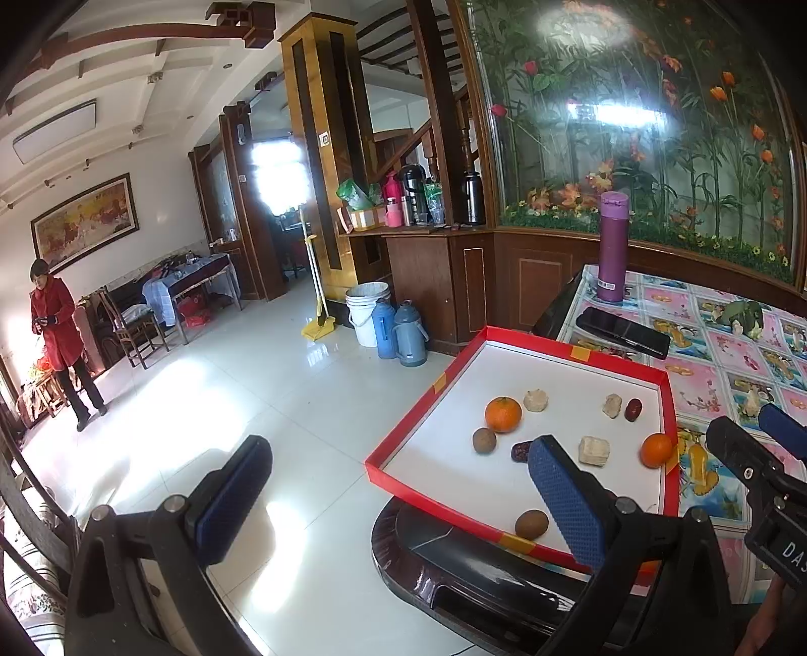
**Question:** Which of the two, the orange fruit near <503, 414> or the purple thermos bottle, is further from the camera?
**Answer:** The purple thermos bottle

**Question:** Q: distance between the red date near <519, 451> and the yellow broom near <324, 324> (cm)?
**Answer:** 227.2 centimetres

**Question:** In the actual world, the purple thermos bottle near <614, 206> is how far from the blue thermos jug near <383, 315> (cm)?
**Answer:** 145.6 centimetres

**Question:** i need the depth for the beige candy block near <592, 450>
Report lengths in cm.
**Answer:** 22.1 centimetres

